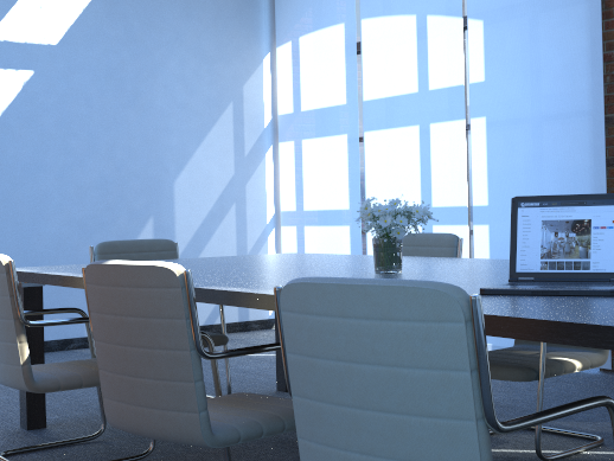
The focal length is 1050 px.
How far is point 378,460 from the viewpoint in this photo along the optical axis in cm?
216

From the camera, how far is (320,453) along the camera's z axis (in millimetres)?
2291

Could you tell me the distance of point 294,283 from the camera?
7.40 ft

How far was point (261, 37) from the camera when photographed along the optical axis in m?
9.53

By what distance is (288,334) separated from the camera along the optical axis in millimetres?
2312

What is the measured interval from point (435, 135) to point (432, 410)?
5.82 meters

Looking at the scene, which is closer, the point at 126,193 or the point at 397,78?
the point at 397,78

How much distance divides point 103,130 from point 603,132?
13.7 ft

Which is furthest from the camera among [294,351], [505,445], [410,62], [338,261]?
[410,62]

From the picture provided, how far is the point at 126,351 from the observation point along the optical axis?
3.35 meters

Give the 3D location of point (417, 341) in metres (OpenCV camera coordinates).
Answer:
(0.22, 0.22, 2.04)

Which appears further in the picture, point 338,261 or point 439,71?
point 439,71

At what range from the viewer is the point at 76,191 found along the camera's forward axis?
857cm

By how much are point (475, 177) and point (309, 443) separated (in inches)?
207

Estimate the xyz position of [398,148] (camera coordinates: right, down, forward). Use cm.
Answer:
(71, -63, 809)

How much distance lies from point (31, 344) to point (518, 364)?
248 cm

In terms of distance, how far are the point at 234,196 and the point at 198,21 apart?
61.3 inches

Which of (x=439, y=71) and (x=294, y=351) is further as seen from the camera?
(x=439, y=71)

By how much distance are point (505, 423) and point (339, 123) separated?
22.4ft

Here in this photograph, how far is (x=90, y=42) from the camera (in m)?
8.63

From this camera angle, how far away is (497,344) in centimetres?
726

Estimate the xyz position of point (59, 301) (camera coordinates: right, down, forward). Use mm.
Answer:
(-1966, 565, 8491)

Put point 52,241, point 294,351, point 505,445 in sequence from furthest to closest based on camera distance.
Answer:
1. point 52,241
2. point 505,445
3. point 294,351
